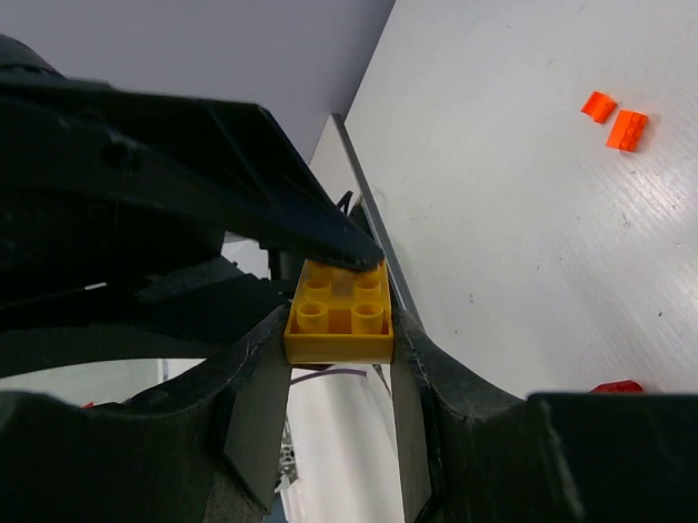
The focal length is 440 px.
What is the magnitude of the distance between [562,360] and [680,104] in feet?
0.61

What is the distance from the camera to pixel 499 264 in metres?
0.39

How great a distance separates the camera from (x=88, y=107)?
11.9 centimetres

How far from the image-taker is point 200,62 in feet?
2.02

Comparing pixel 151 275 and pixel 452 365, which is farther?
pixel 151 275

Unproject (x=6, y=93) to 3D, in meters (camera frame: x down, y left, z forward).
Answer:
(-0.041, 0.083, 0.107)

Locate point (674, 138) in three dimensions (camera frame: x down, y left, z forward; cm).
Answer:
(-7.5, -19.7, 25.7)

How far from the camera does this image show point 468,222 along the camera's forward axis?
1.389 feet

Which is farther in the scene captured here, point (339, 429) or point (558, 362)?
point (339, 429)

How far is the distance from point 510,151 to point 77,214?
337 millimetres

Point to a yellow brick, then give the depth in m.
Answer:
[338, 302], 0.138 m

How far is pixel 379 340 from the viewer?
0.12 meters

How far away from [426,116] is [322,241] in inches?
16.08

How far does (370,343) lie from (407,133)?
0.45 metres

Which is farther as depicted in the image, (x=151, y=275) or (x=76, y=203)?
(x=151, y=275)

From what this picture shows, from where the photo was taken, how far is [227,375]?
0.09m

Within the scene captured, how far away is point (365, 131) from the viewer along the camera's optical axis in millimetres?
631

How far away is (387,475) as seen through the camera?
562mm
